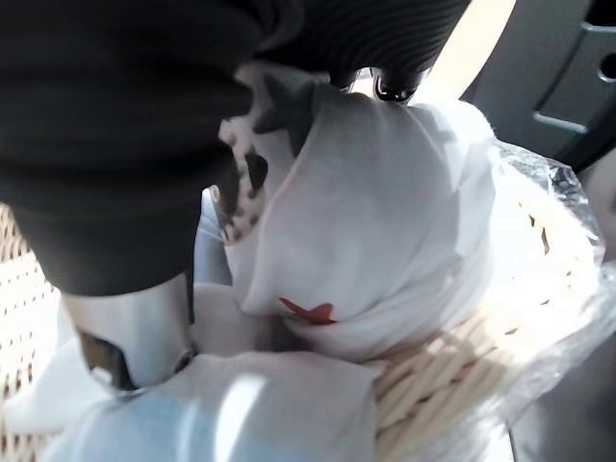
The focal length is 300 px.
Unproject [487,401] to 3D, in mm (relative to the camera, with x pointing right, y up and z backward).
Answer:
(60, -48, -94)

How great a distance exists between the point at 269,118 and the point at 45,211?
0.052 m

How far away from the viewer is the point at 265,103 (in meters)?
0.077

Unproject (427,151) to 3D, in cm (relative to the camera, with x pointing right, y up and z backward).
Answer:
(4.0, 2.8, -9.0)

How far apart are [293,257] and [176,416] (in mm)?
50

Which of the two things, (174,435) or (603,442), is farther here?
(603,442)

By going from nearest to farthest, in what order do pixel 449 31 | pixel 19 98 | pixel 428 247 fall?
1. pixel 19 98
2. pixel 449 31
3. pixel 428 247

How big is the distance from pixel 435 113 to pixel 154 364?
107mm

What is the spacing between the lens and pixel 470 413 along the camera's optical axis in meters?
0.093

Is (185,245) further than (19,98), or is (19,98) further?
(185,245)

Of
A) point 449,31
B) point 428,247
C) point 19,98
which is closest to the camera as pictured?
point 19,98

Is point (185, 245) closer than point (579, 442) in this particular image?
Yes

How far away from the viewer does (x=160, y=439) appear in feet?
0.239

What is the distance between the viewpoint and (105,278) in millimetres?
64

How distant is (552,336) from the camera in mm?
103

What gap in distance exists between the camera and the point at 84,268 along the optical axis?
62mm

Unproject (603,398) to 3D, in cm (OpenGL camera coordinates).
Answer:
(12.4, -6.1, -11.9)

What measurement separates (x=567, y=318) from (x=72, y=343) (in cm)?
16.2

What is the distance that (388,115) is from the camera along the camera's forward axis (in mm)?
86

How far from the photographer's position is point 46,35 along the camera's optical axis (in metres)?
0.035

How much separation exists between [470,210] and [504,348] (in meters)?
0.047

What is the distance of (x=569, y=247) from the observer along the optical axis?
127mm

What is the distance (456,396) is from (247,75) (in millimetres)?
109
